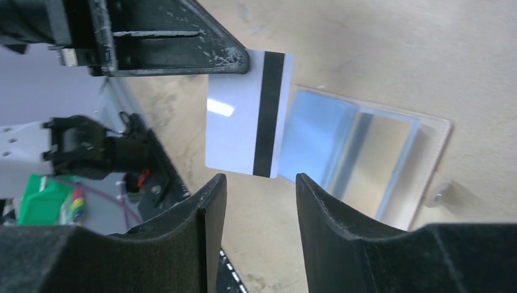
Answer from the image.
The photo places the card at a depth of 172 millimeters.
Measured across, the card comes to 54 millimeters.
